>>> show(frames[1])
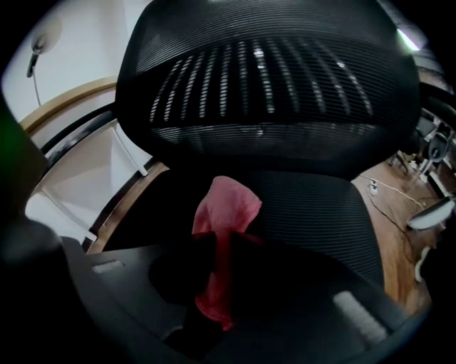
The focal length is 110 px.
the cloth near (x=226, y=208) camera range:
114 mm
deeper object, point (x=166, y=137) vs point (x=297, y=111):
point (x=166, y=137)
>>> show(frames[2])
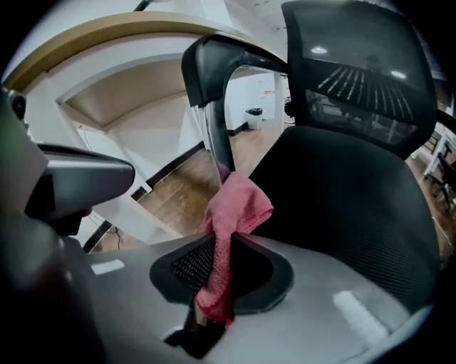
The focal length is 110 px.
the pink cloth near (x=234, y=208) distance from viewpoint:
111 mm
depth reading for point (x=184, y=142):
1180 mm
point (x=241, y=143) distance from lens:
1270 mm
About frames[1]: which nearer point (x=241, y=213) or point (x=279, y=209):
point (x=241, y=213)
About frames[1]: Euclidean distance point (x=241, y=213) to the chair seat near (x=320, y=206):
131 mm
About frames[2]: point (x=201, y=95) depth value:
78 mm
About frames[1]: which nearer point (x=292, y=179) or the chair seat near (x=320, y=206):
the chair seat near (x=320, y=206)
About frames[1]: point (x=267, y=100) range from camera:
111 mm
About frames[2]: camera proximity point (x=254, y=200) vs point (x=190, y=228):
point (x=254, y=200)
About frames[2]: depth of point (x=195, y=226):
636 mm
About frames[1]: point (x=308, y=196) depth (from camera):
150 mm
